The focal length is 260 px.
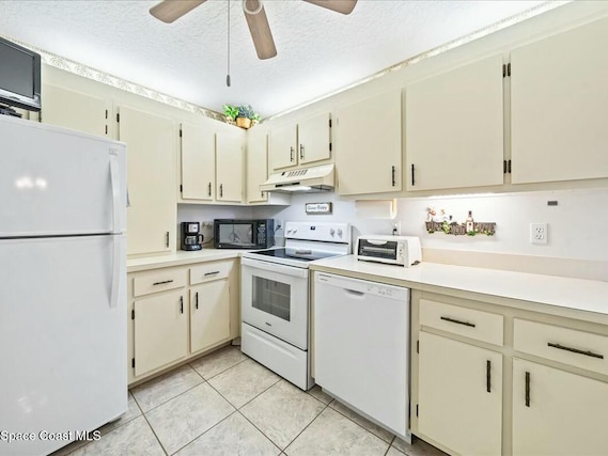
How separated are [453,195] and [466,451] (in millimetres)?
1329

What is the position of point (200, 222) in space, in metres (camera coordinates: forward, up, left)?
(2.71, 0.06, 1.11)

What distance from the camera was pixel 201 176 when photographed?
2385 mm

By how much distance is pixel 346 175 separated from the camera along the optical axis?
1.96 m

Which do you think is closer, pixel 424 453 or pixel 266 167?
pixel 424 453

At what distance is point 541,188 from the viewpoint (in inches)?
50.0

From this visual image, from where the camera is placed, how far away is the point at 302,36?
5.84 feet

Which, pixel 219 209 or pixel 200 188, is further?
pixel 219 209

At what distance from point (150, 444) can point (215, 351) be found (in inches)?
37.6

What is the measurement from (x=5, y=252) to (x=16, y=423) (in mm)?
769

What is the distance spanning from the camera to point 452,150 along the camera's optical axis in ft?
4.88

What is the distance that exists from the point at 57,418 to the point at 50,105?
179 cm

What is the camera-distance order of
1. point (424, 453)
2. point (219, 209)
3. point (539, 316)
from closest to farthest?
1. point (539, 316)
2. point (424, 453)
3. point (219, 209)

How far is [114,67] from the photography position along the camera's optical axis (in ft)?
6.92

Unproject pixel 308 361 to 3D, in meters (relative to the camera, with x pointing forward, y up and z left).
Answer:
(1.79, -0.93, -0.03)

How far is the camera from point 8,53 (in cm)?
134

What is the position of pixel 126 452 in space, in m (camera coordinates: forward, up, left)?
(1.32, -1.17, 0.93)

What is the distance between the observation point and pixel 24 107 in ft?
4.58

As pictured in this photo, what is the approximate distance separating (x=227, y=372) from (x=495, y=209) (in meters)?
2.23

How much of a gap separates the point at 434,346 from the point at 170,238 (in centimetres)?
206

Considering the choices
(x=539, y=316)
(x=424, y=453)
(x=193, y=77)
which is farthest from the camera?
(x=193, y=77)

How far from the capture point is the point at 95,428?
53.9 inches

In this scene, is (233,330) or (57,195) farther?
(233,330)
